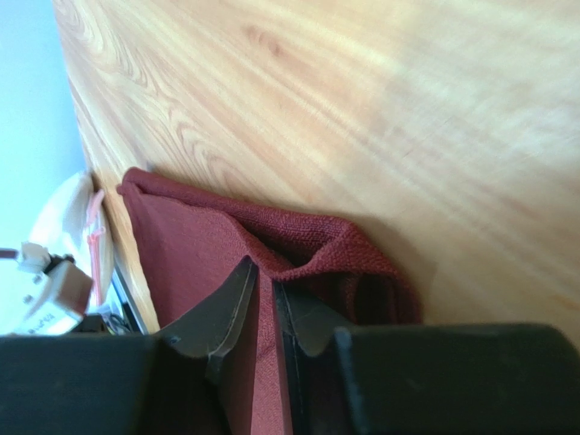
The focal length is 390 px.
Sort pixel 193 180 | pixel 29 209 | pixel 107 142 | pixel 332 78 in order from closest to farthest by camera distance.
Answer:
pixel 332 78
pixel 193 180
pixel 107 142
pixel 29 209

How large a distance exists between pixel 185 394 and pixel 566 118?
7.3cm

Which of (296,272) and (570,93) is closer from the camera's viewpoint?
(570,93)

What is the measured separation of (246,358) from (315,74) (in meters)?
0.081

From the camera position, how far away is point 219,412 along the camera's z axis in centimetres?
6.1

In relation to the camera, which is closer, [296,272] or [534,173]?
[534,173]

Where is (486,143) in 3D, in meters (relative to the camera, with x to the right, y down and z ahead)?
(0.038, -0.015, 0.078)

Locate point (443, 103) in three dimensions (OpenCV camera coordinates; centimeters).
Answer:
(3.2, -2.4, 8.3)

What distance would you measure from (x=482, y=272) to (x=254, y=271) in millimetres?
66

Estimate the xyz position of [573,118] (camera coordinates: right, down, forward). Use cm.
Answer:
(4.6, -1.6, 6.5)

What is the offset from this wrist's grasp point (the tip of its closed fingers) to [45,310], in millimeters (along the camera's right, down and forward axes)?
(-151, 44, 94)

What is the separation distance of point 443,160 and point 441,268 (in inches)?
1.03

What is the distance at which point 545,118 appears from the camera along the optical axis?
0.068 metres

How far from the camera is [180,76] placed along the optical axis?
19.3 cm

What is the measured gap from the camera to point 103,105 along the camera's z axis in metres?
0.368

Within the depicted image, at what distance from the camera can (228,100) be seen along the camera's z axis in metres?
0.159

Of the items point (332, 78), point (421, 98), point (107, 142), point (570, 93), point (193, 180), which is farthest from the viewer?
point (107, 142)

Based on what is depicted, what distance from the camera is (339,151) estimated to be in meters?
0.113

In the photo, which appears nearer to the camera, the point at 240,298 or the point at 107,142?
the point at 240,298

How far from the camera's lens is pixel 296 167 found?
0.132 meters

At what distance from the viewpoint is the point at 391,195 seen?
0.101 meters

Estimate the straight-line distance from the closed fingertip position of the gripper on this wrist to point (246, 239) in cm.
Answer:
1.2

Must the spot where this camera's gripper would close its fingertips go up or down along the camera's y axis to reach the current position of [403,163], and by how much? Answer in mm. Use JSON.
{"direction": "up", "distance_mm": 30}

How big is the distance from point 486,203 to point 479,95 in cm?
2.2

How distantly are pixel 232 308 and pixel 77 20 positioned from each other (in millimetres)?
398

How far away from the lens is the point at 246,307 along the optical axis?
0.317 feet

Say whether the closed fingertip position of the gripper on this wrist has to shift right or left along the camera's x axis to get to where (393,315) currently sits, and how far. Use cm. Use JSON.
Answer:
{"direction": "right", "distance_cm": 3.7}
